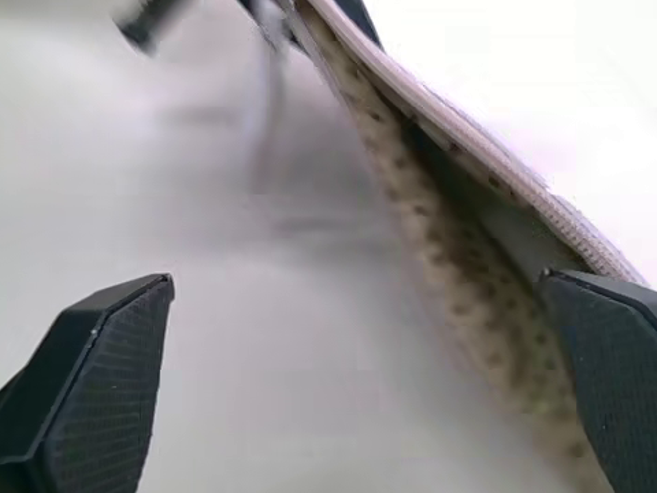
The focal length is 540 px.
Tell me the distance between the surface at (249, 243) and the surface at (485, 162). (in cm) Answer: 8.9
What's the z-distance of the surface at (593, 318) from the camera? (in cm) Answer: 8.6
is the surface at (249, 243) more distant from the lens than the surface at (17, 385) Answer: yes
